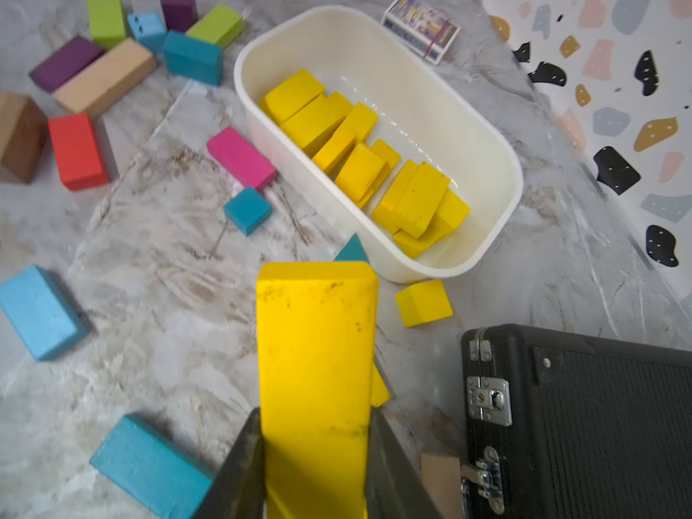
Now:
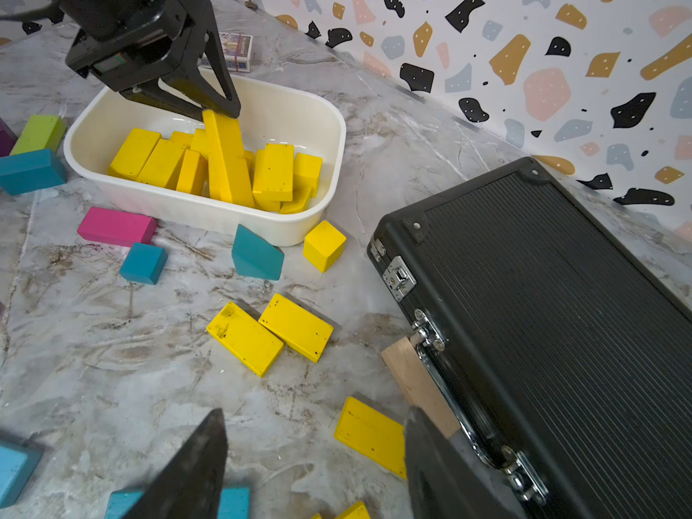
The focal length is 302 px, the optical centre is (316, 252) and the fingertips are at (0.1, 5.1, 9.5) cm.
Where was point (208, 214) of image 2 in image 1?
[329, 203]
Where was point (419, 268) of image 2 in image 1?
[522, 412]
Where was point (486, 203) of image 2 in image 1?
[640, 386]
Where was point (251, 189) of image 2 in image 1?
[377, 196]
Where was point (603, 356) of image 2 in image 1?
out of view
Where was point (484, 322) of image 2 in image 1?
out of view
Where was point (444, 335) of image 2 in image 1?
[509, 499]
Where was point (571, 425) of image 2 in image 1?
out of view
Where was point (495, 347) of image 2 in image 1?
out of view
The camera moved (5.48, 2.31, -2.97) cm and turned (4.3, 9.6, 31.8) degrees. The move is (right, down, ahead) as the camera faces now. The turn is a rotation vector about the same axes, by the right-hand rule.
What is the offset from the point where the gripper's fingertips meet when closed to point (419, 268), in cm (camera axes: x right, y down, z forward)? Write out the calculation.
Same point in image 1: (522, 412)
Lens distortion: small
Corrected for the turn = (522, 412) rotated by (-4.3, -9.6, -31.8) degrees = (513, 311)
Parallax in x = 513 - 419 = 94 px
Pixels from centre = 513 - 316 = 197 px
Depth = (focal length * move right - pixels from centre * move ahead) / parallax = (302 * 5.48 - 197 * (-2.97)) / 94 = (1654.96 - (-585.09)) / 94 = 2240.05 / 94 = 23.8 cm
Right of the camera = (x - centre x) * depth / focal length = (419 - 316) * 23.8 / 302 = 8.1 cm
Down from the camera = (y - centre y) * depth / focal length = (268 - 252) * 23.8 / 302 = 1.3 cm
Offset = (right, down, depth) - fingertips = (8.1, 1.3, 23.8) - (0.1, 5.1, 9.5) = (8.0, -3.8, 14.3) cm
Is that point where the fingertips would close? no
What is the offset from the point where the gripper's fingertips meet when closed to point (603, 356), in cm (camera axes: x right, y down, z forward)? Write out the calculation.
Same point in image 1: out of view, so can't triangulate
Depth by eye: about 22.7 cm
Right of the camera: about 21.7 cm
Down from the camera: about 7.3 cm
Offset = (right, down, depth) - fingertips = (21.7, 7.3, 22.7) - (0.1, 5.1, 9.5) = (21.6, 2.2, 13.2) cm
Is that point where the fingertips would close? no
